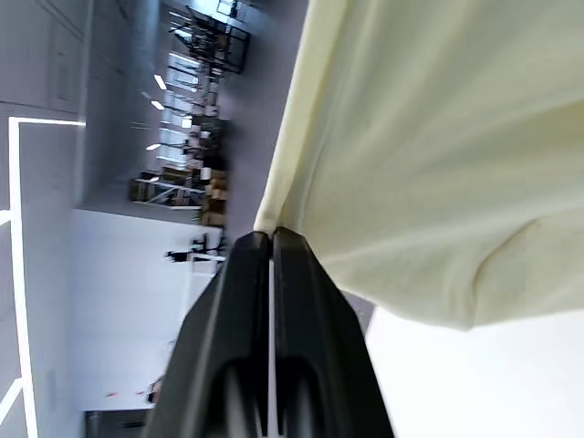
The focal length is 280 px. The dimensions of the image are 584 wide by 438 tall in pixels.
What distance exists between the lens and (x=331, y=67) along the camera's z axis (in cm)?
7.8

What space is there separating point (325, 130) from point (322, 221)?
0.031 meters

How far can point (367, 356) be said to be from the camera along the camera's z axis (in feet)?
0.186

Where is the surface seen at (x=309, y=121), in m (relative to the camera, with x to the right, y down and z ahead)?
(0.005, -0.032, 0.081)

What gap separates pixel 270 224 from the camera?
0.296 ft

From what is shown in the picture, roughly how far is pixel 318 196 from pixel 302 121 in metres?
0.026

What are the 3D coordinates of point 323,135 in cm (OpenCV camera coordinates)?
(1.0, -3.1, 8.9)

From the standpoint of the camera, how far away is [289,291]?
0.209 feet

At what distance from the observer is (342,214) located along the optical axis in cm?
10.2

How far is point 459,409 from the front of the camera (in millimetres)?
279

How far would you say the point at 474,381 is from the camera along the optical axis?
268 mm

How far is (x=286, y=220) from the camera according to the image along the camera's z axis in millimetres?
92

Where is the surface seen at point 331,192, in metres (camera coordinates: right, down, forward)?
(0.014, -0.014, 0.098)

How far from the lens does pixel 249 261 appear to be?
0.071 m
